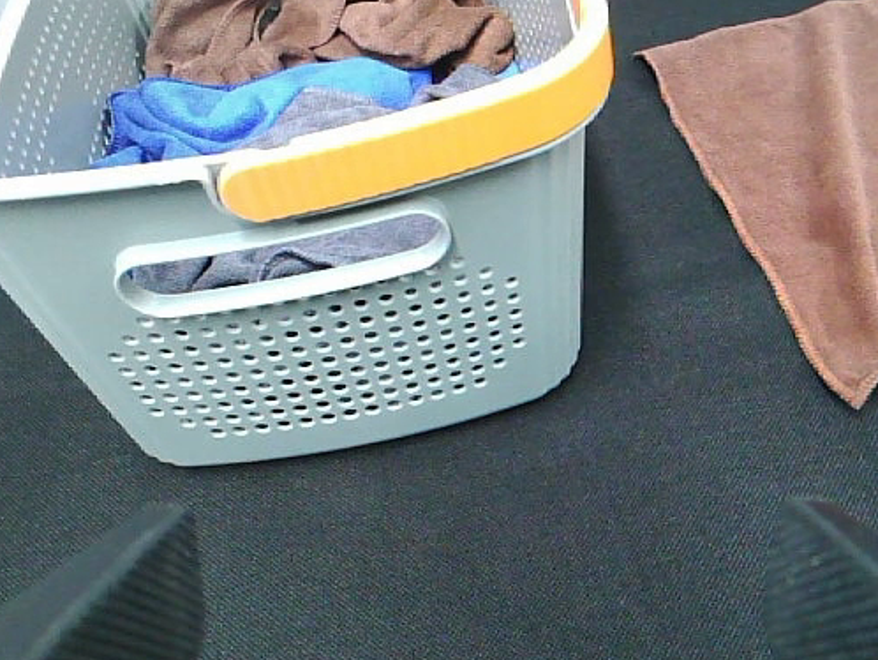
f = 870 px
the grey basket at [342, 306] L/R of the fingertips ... left
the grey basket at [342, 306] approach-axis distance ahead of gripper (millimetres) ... 228
